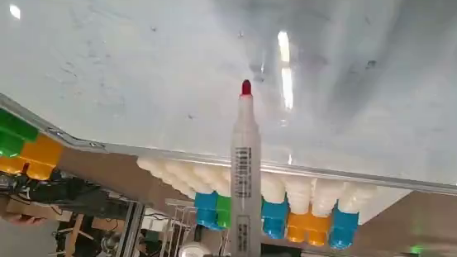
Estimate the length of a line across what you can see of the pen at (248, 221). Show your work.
True span ≈ 1.1 cm
Opposite edges: (231, 221), (260, 221)
Span in pixels = 260 - 231 = 29 px
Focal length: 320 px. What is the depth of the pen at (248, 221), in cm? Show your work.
Depth = focal length · true span / span in pixels = 320 · 1.1 / 29 = 12.1 cm
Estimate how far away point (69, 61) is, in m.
0.18
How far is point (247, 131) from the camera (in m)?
0.12
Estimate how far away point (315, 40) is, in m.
0.13
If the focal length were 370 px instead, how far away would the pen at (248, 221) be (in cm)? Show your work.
Depth = focal length · true span / span in pixels = 370 · 1.1 / 29 = 14.0 cm
